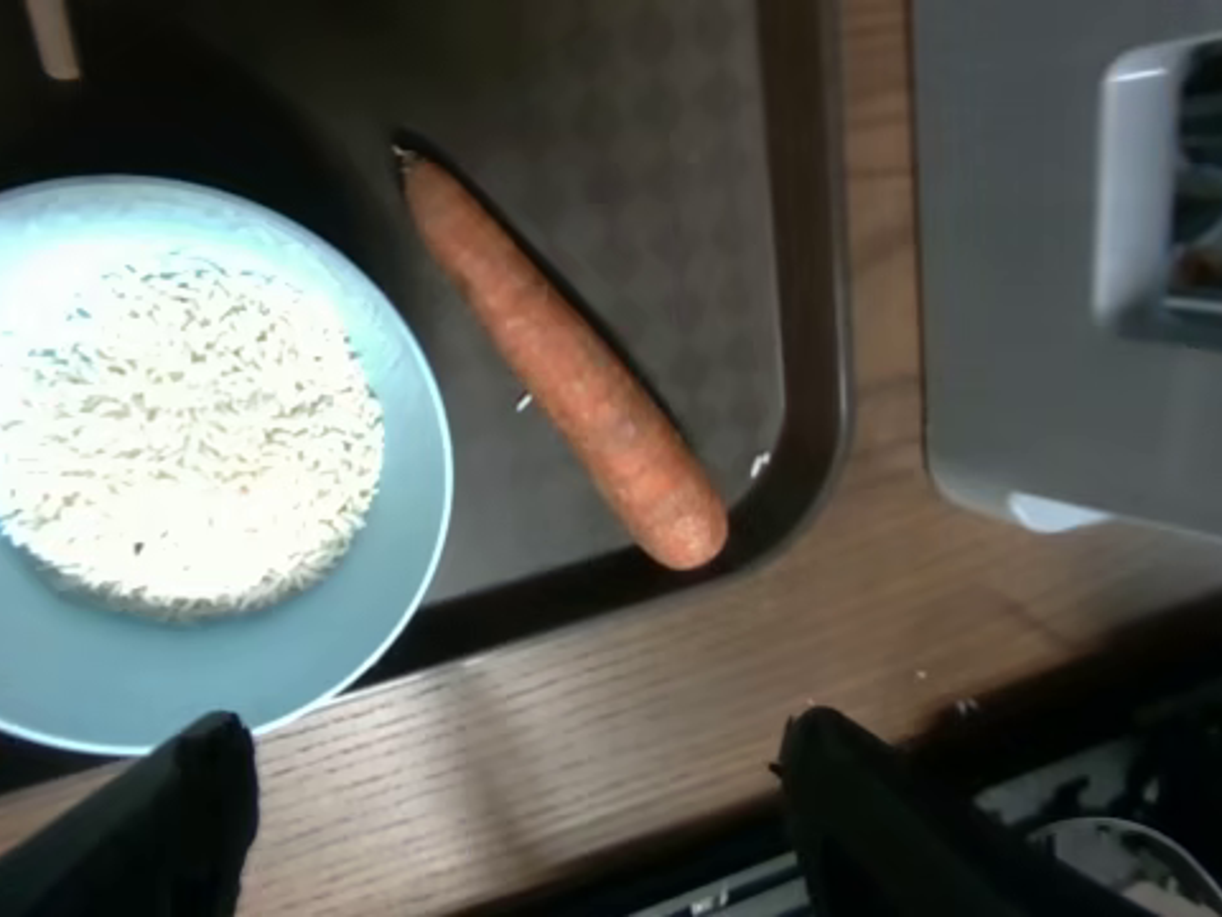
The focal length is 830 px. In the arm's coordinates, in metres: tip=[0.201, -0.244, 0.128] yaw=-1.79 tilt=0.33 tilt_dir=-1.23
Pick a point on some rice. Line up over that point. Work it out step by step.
Rice: pixel (176, 421)
Where the gripper would land: (375, 468)
Offset right in the image ≈ -0.045 m
Offset up in the image ≈ 0.014 m
Image right, in the arm's axes = (cos(yaw), sin(yaw)) = (cos(-1.79), sin(-1.79)) = (-0.217, -0.976)
Image up, in the arm's axes = (-sin(yaw), cos(yaw)) = (0.976, -0.217)
Move = offset right × image right + offset up × image up = -0.045 × (-0.217, -0.976) + 0.014 × (0.976, -0.217) = (0.023, 0.041) m
Goal = tip + move = (0.201, -0.244) + (0.023, 0.041) = (0.224, -0.203) m
Distance to move = √(0.023² + 0.041²) = 0.047 m
Already lined up (within 0.02 m)? 0.047 ≥ 0.02, so no
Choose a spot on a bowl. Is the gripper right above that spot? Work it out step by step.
Bowl: pixel (80, 676)
Where the gripper would land: (375, 468)
Offset right in the image ≈ -0.069 m
Offset up in the image ≈ -0.040 m
Image right, in the arm's axes = (cos(yaw), sin(yaw)) = (cos(-1.79), sin(-1.79)) = (-0.217, -0.976)
Image up, in the arm's axes = (-sin(yaw), cos(yaw)) = (0.976, -0.217)
Move = offset right × image right + offset up × image up = -0.069 × (-0.217, -0.976) + (-0.040) × (0.976, -0.217) = (-0.024, 0.076) m
Goal = tip + move = (0.201, -0.244) + (-0.024, 0.076) = (0.177, -0.168) m
Distance to move = √((-0.024)² + 0.076²) = 0.080 m
Lined up (within 0.02 m)? 0.080 ≥ 0.02, so no
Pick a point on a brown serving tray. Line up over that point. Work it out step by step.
Brown serving tray: pixel (627, 115)
Where the gripper would land: (375, 468)
Offset right in the image ≈ 0.069 m
Offset up in the image ≈ 0.085 m
Image right, in the arm's axes = (cos(yaw), sin(yaw)) = (cos(-1.79), sin(-1.79)) = (-0.217, -0.976)
Image up, in the arm's axes = (-sin(yaw), cos(yaw)) = (0.976, -0.217)
Move = offset right × image right + offset up × image up = 0.069 × (-0.217, -0.976) + 0.085 × (0.976, -0.217) = (0.068, -0.086) m
Goal = tip + move = (0.201, -0.244) + (0.068, -0.086) = (0.269, -0.330) m
Distance to move = √(0.068² + (-0.086)²) = 0.110 m
Already lined up (within 0.02 m)? 0.110 ≥ 0.02, so no
